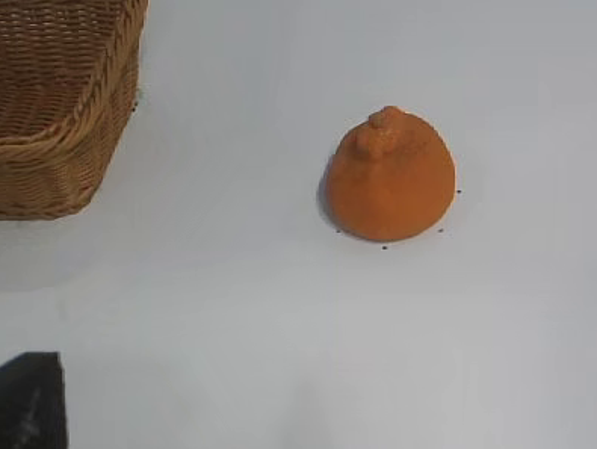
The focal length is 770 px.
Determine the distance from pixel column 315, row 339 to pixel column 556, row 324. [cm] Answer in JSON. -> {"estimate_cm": 12.9}
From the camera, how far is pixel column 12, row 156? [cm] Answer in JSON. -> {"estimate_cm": 43.9}
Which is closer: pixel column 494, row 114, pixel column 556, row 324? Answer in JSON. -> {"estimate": "pixel column 556, row 324"}
